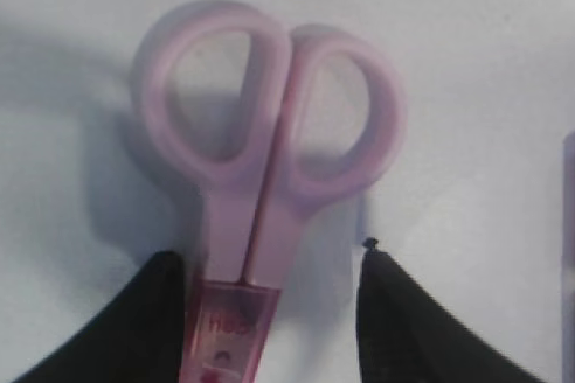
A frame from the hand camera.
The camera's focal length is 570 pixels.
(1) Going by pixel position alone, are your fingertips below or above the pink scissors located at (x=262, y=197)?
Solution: below
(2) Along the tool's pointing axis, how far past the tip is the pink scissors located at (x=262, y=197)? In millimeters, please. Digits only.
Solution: 6
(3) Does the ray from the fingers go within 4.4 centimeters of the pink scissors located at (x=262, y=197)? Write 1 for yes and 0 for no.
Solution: 1
